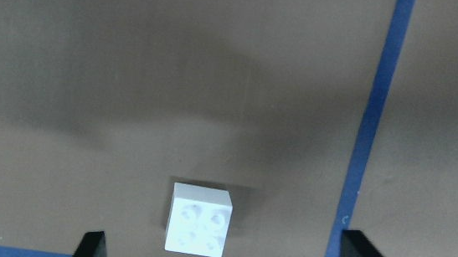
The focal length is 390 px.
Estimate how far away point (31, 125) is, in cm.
21.1
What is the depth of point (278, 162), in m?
0.222
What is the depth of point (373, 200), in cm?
23.0
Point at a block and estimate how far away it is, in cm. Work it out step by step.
Position in the image: (201, 209)
Edges: (193, 254), (204, 188)
Apparent span = sqrt((204 - 193)^2 + (254 - 188)^2) = 67 px
True span: about 3.6 cm
Distance from the camera = focal length * true span / apparent span = 390 * 3.6 / 67 = 21.0 cm
